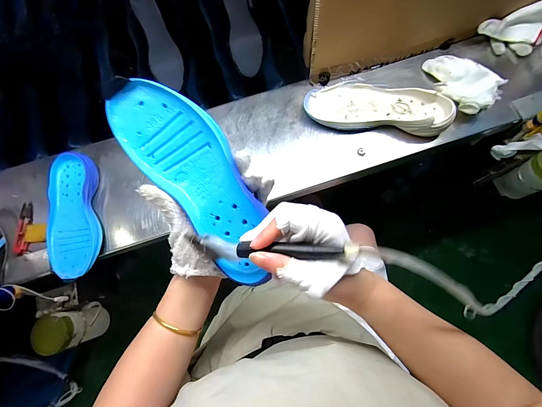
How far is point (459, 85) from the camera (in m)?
0.565
